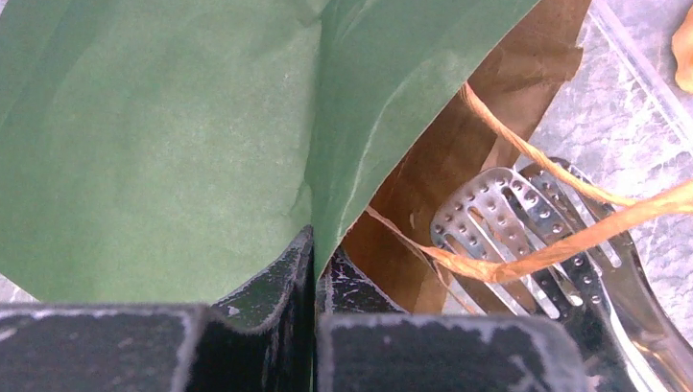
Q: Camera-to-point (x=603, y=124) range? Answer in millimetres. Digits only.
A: 309
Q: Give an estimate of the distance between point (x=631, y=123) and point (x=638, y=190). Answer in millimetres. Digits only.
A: 50
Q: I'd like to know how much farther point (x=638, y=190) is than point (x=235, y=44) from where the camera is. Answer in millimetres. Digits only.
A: 81
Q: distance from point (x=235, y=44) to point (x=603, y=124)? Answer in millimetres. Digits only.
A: 267
